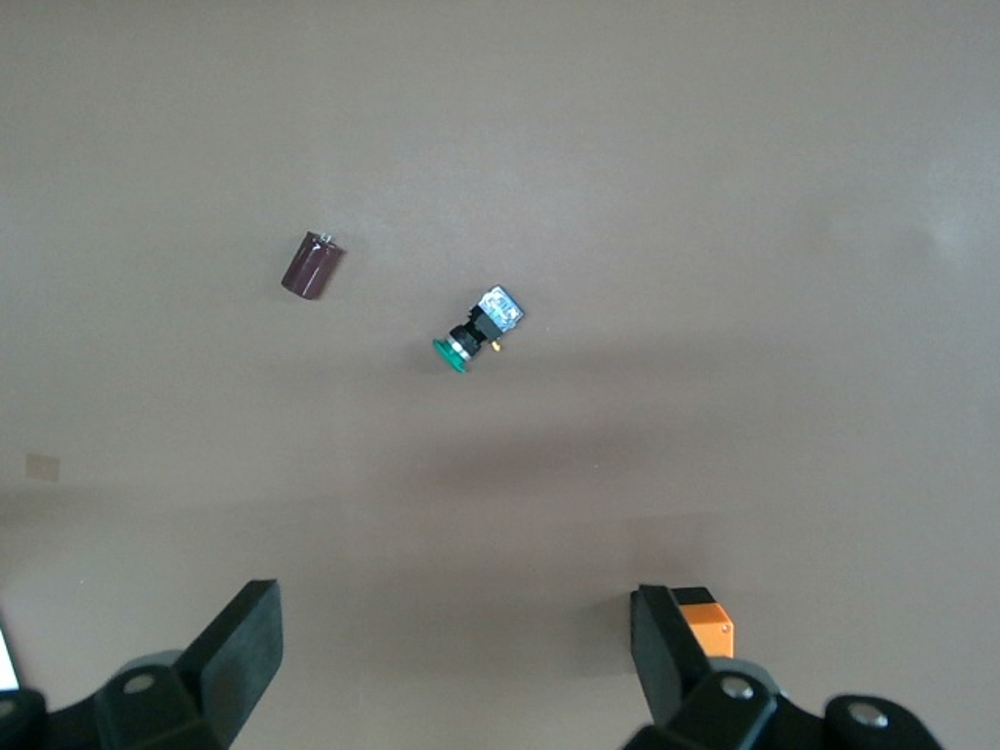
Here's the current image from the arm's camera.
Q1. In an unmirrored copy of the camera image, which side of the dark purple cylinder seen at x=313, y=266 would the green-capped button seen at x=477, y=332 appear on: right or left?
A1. right

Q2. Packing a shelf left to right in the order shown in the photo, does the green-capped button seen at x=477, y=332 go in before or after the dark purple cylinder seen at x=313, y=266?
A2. after

